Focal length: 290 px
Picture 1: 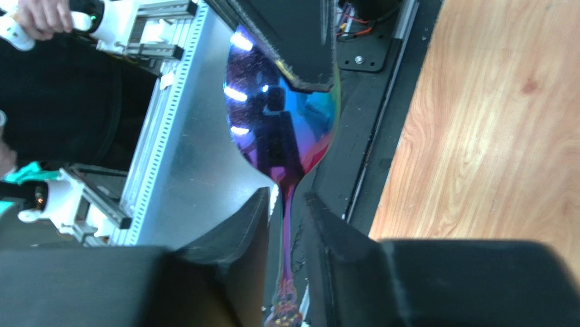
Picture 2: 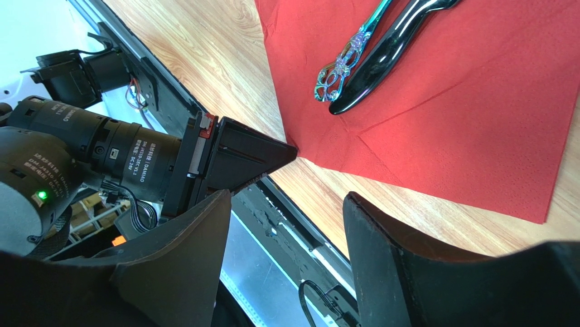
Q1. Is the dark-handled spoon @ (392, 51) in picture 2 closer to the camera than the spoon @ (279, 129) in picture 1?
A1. no

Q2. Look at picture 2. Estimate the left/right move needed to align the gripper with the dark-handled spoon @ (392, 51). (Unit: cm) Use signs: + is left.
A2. -6.0

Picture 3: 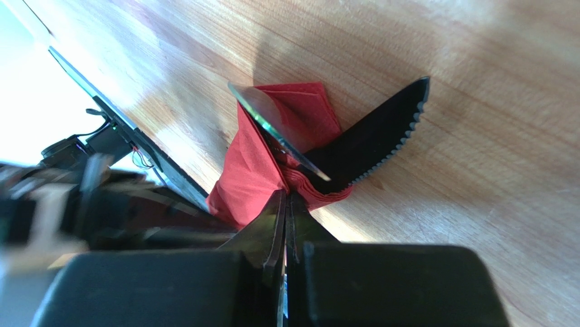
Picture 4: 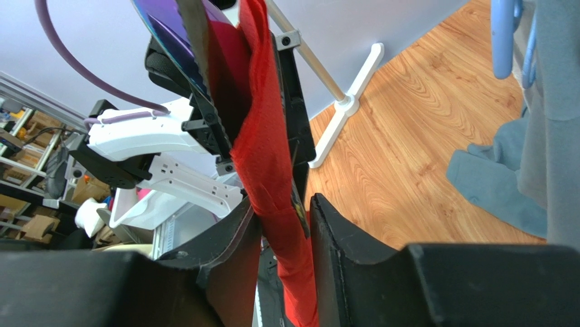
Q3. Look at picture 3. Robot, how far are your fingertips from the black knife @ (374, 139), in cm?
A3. 7.6

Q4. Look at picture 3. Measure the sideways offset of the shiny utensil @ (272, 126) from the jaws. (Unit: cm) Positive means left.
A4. 0.4

